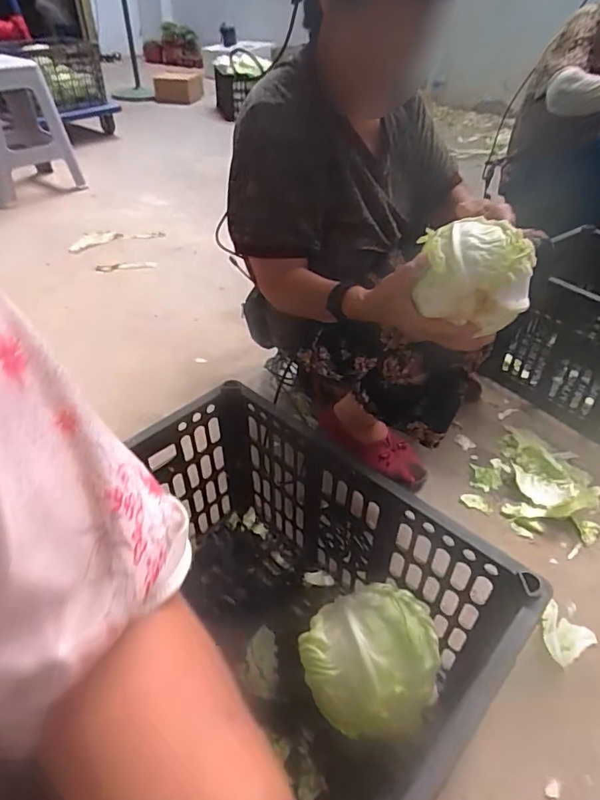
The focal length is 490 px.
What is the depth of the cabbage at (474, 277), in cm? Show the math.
Edges: (414, 287), (529, 287)
Real size ≈ 13.4 cm
Apparent size = 529 - 414 = 115 px
Distance = focal length * real size / apparent size = 490 * 13.4 / 115 = 57.1 cm
